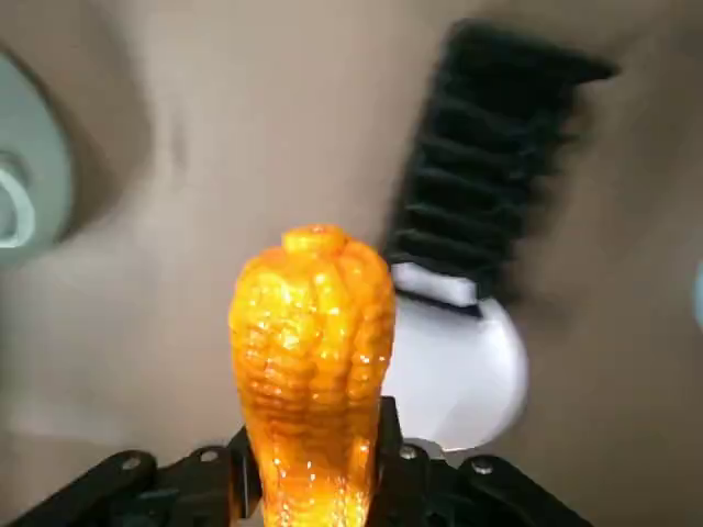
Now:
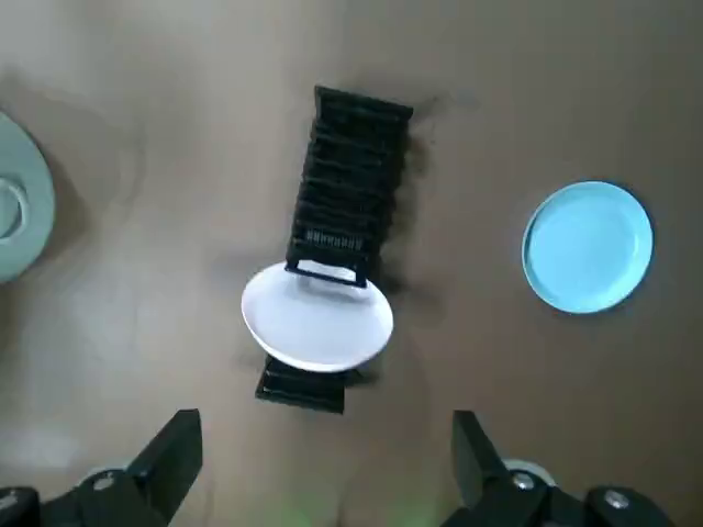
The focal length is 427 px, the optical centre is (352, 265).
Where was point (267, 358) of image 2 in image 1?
hidden
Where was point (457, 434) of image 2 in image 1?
on the gripper
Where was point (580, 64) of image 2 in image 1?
out of view
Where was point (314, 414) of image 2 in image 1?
hidden
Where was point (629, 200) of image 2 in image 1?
out of view
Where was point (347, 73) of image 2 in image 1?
out of view
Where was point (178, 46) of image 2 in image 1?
out of view
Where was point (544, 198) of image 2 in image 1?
out of view
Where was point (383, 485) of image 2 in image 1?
hidden
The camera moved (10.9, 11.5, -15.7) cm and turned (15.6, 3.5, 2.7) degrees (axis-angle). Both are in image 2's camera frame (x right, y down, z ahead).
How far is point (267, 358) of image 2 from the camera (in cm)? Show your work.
In image 1: hidden, so can't triangulate
Depth by eye ~ 59.6 cm
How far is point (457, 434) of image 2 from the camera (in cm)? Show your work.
In image 1: it moves with the camera, so can't triangulate
Depth by eye ~ 13.2 cm
